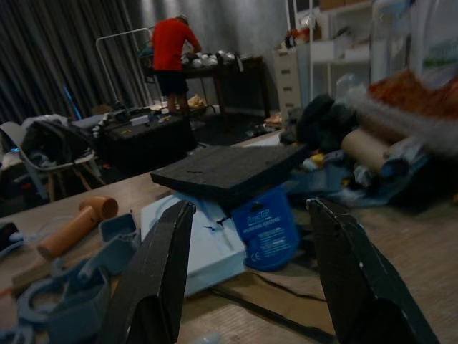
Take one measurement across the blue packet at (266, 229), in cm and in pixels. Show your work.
Actual span ≈ 8.7 cm
Edge pixels: (256, 196), (278, 268)
Span in the image = sqrt((278 - 256)^2 + (268 - 196)^2) = 75 px
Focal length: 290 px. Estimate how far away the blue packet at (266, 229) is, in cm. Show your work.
Depth = focal length * actual span / span in the image = 290 * 8.7 / 75 = 33.6 cm
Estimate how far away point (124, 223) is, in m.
0.456
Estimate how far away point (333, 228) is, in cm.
8.8
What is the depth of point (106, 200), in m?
0.508
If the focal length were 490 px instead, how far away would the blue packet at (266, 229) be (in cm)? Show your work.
Depth = focal length * actual span / span in the image = 490 * 8.7 / 75 = 56.8 cm
